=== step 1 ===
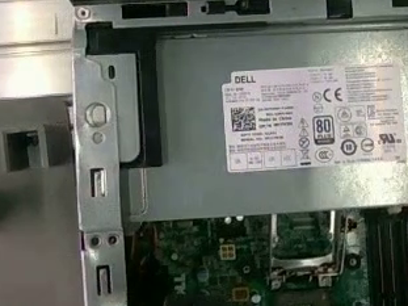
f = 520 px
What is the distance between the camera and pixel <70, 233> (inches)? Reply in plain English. Estimated at 14.5 in.
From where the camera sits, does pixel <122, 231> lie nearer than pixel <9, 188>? Yes.
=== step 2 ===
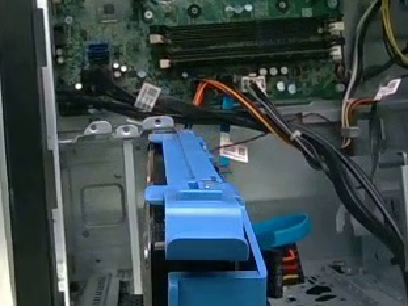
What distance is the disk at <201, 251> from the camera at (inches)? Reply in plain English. The camera is 4.3 in from the disk at <201, 251>.
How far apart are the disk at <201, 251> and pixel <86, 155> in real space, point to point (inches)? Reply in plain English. roughly 13.5 in
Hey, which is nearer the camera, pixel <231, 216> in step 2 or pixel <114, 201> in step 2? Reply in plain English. It looks like pixel <231, 216> in step 2 is nearer.
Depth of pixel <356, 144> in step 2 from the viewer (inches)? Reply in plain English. 16.9 in or so.
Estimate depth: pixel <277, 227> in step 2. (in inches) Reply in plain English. Pixel <277, 227> in step 2 sits about 10.9 in away.
